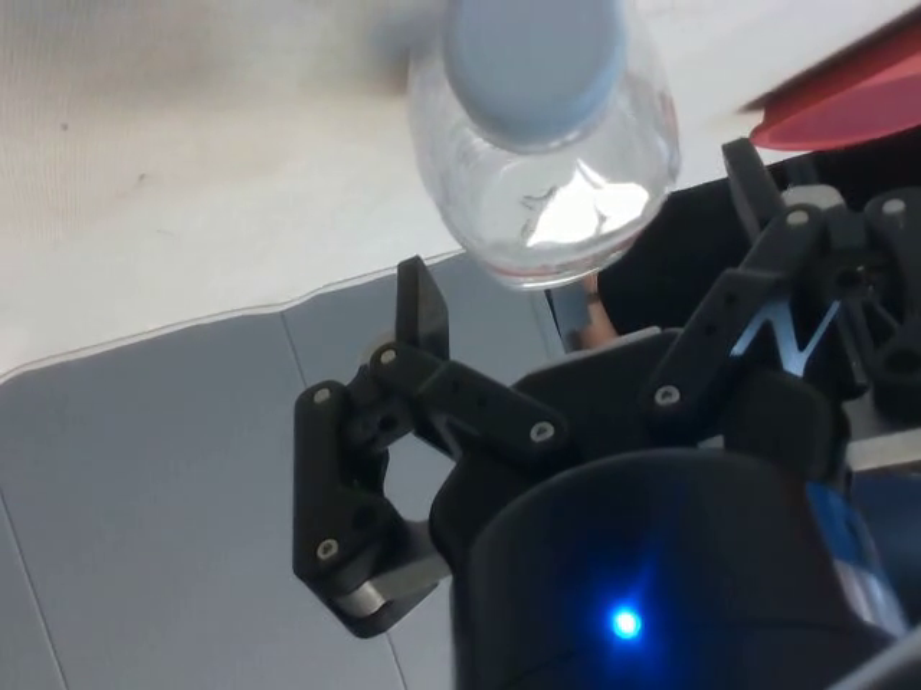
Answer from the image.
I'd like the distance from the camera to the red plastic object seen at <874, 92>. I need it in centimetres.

48.1

